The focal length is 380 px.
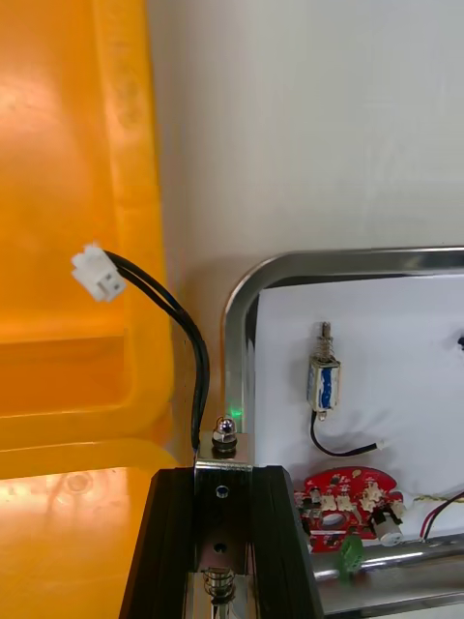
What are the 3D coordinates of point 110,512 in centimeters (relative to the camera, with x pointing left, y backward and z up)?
(7.2, -24.3, -13.7)

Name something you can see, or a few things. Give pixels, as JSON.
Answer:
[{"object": "black cable", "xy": [201, 360]}]

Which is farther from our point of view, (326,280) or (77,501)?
(77,501)

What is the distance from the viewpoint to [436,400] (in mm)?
252

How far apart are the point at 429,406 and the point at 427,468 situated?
51 mm

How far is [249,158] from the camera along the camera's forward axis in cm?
19.8

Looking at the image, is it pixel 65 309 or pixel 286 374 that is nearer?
pixel 65 309

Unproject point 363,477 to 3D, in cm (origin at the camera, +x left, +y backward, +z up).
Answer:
(-9.1, -24.4, -11.5)

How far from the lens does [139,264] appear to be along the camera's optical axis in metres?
0.138

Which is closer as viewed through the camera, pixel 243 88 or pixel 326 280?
pixel 243 88

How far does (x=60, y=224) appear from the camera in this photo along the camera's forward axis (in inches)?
7.60

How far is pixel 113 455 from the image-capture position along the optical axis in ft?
0.520

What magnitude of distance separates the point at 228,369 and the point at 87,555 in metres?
0.172

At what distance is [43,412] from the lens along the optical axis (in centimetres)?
15.0

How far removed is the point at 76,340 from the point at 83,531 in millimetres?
133

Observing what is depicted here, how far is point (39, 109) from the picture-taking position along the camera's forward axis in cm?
17.7

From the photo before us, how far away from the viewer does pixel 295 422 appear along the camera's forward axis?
24.2cm

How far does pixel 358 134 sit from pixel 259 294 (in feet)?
0.329
